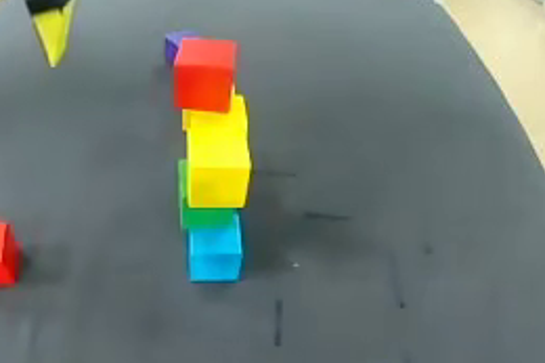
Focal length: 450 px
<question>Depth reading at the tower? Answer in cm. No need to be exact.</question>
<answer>Approx. 21 centimetres</answer>
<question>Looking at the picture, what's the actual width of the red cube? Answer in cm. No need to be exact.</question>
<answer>Approx. 3 centimetres</answer>
